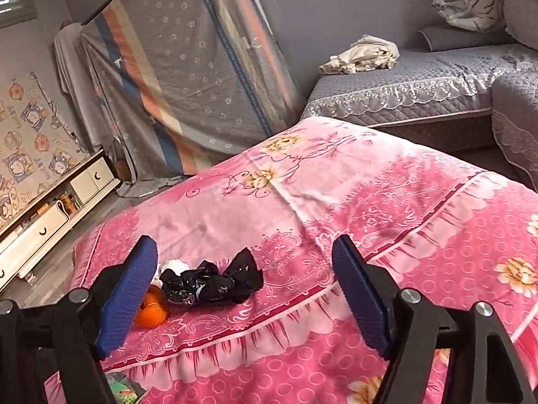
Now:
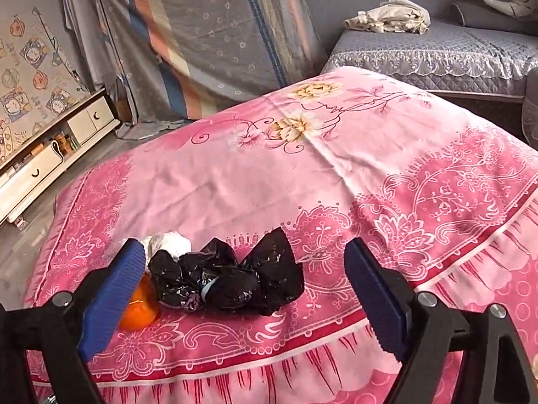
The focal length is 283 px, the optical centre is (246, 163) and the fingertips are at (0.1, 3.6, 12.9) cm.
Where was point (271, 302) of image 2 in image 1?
[241, 294]
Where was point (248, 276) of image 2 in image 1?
[225, 279]
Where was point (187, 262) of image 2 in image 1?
[186, 276]
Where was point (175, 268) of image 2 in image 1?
[177, 279]
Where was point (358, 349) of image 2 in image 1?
[300, 320]
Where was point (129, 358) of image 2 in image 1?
[148, 345]
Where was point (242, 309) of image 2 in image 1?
[223, 301]
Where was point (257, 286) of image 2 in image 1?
[232, 285]
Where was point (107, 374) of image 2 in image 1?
[131, 359]
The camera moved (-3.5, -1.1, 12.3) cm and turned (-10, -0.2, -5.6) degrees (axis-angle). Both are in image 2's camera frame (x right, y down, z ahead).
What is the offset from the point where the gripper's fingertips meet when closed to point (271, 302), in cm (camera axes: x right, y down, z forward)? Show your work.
In image 1: (241, 294)
Lens distortion: large, but it mostly cancels out here
Corrected for the turn = (241, 294) rotated by (10, 0.2, 5.6) degrees = (233, 237)
Disparity in y = 237 − 302 = -65 px
Pixels from centre = 237 − 163 = 74 px
Depth = (focal length × move down − pixels from centre × move ahead) ÷ disparity = (283 × (-1.1) − 74 × 12.3) ÷ (-65) = (-311.3 − 910.2) ÷ (-65) = -1221.5 ÷ (-65) = 18.8 cm
Right of the camera ≈ 1.9 cm
Down from the camera ≈ 10.1 cm
From the fingertips = (right, down, depth) − fingertips = (1.9, 10.1, 18.8) − (0.1, 3.6, 12.9) = (1.8, 6.5, 5.9) cm
Between the fingers? no
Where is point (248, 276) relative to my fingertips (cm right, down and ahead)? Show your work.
In image 1: (225, 279)
Lens distortion: too large to triangulate
Depth ≈ 20.7 cm
Right of the camera ≈ 0.2 cm
Down from the camera ≈ 8.7 cm
From the fingertips = (right, down, depth) − fingertips = (0.2, 8.7, 20.7) − (0.1, 3.6, 12.9) = (0.1, 5.1, 7.8) cm
Between the fingers? no
